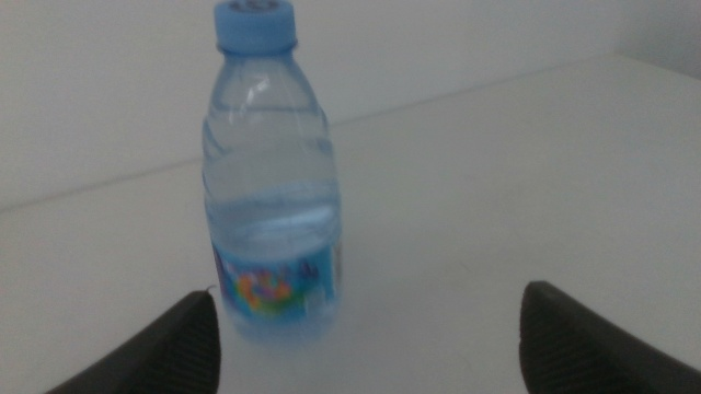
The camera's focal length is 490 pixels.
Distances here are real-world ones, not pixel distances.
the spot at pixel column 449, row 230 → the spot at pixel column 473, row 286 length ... 0.054 m
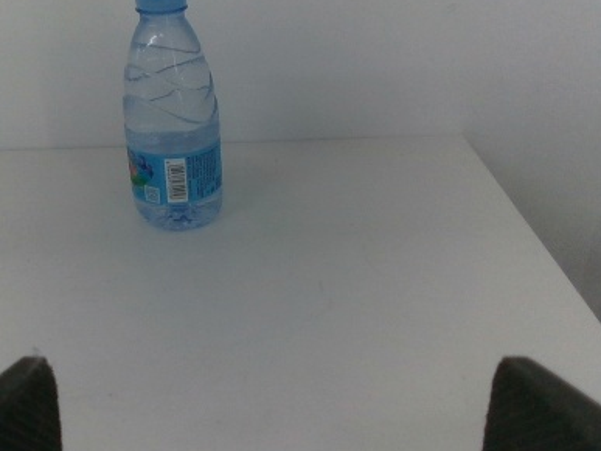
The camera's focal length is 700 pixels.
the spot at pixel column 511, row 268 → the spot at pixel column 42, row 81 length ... 0.405 m
